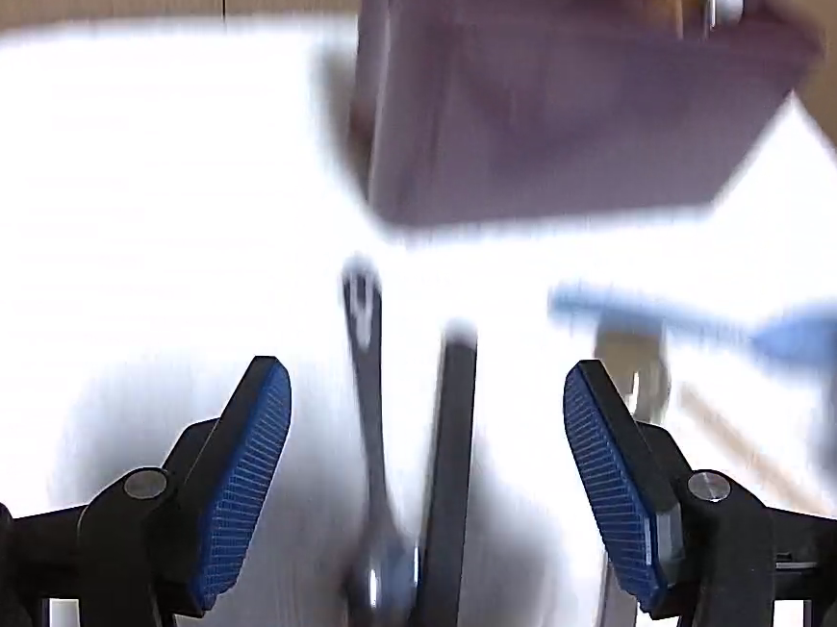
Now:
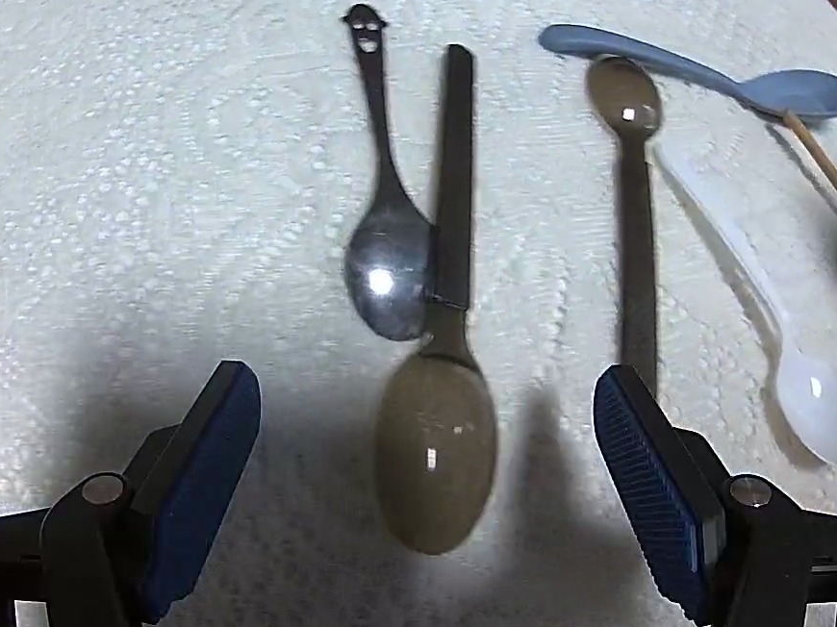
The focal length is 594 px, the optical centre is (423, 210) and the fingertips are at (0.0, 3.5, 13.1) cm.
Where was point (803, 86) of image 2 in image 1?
[821, 330]
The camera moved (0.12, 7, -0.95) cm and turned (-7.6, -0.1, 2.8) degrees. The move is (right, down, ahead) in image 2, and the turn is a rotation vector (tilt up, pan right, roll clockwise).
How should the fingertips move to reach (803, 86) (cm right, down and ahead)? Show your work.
In image 1: (821, 330)
Lens distortion: too large to triangulate
Depth by eye ≈ 22.6 cm
Right of the camera ≈ 17.3 cm
Down from the camera ≈ -5.7 cm
Offset = (right, down, depth) - fingertips = (17.3, -5.7, 22.6) - (0.0, 3.5, 13.1) = (17.3, -9.2, 9.5) cm
Between the fingers? no
